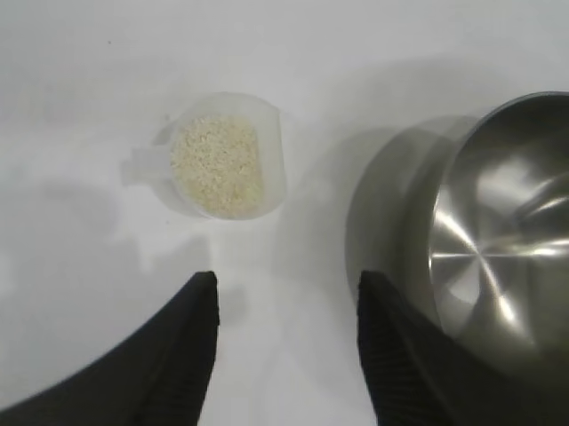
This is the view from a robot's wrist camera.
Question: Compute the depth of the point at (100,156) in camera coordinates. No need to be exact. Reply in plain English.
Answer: The point at (100,156) appears at a camera distance of 288mm.

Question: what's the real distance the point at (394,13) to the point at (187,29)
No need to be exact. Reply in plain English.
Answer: distance from the point at (394,13) to the point at (187,29) is roughly 167mm

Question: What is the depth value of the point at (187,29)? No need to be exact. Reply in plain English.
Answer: Seen from the camera, the point at (187,29) lies at a depth of 314mm.

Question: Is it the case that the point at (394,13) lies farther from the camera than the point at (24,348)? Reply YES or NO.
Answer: YES

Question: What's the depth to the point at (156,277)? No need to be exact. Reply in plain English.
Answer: The point at (156,277) sits 290mm from the camera.

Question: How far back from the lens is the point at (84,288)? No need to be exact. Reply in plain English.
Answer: The distance from the camera to the point at (84,288) comes out to 276mm.

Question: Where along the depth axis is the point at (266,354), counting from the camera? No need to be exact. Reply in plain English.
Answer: Seen from the camera, the point at (266,354) lies at a depth of 306mm.

